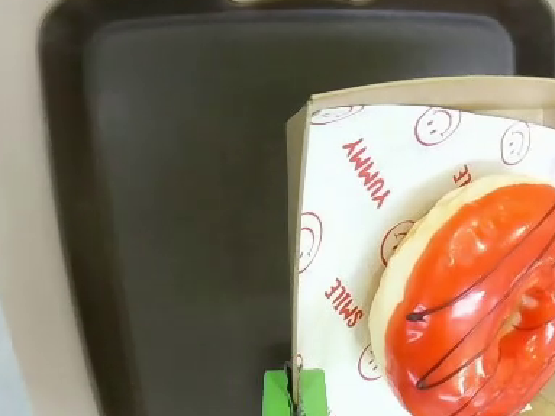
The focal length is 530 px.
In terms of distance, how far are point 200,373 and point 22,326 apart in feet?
0.427

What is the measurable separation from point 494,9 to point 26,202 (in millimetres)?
304

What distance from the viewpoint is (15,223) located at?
310mm

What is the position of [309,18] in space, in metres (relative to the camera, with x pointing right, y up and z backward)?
(0.017, 0.105, -0.278)

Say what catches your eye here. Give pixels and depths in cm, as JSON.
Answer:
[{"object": "red box", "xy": [334, 177], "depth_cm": 13.9}, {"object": "red donut", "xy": [489, 305], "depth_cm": 14.8}]

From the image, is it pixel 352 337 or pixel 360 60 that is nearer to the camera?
pixel 352 337

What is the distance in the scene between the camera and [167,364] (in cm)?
33.6

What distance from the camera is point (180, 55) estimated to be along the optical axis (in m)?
0.283

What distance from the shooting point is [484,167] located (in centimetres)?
15.7

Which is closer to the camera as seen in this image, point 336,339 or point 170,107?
point 336,339

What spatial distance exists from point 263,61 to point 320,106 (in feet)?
0.537

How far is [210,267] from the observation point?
0.317m

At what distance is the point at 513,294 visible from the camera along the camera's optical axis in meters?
0.154

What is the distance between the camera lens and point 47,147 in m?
0.273

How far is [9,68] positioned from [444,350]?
28.3cm

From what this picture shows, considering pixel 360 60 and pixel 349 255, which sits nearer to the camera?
pixel 349 255

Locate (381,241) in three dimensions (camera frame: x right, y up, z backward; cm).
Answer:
(3.0, -1.0, -15.1)

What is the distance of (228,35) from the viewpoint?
280mm
